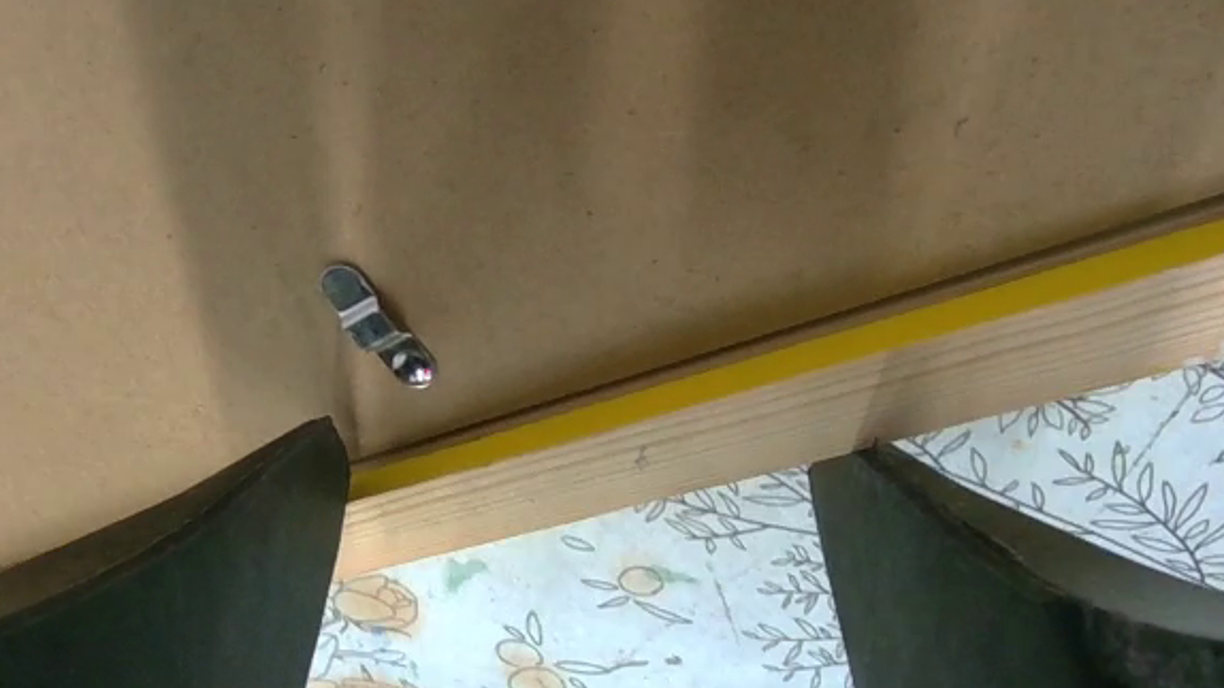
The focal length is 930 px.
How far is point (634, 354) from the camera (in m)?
0.14
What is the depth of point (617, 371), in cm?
14.2
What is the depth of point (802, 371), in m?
0.13
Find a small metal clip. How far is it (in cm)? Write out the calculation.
Pixel: (369, 326)
Edge pixels: (325, 269), (426, 387)
Apparent size = sqrt((426 - 325)^2 + (387 - 269)^2) = 155 px
Real size: about 2.5 cm
Distance = focal length * real size / apparent size = 930 * 2.5 / 155 = 15.0 cm
